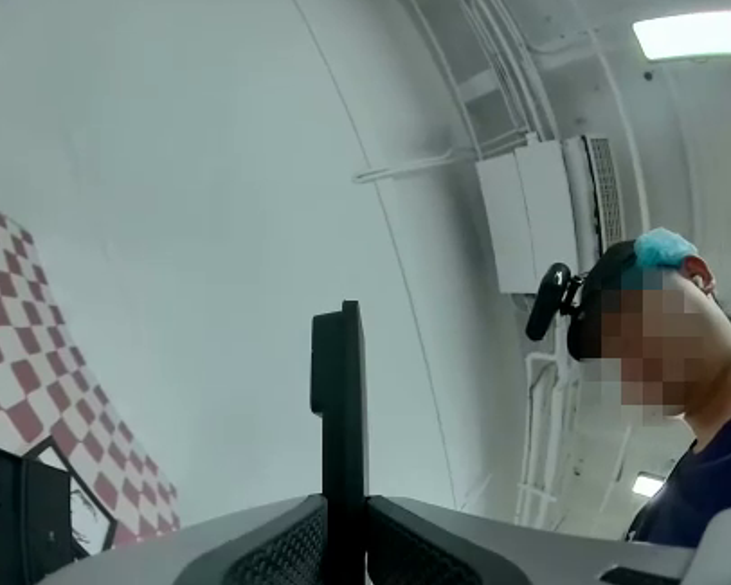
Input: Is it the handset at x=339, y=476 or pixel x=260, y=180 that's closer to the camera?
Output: The handset at x=339, y=476.
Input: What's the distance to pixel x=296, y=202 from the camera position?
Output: 43.0 inches.
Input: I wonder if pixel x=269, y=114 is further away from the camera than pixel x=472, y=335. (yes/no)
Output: No.
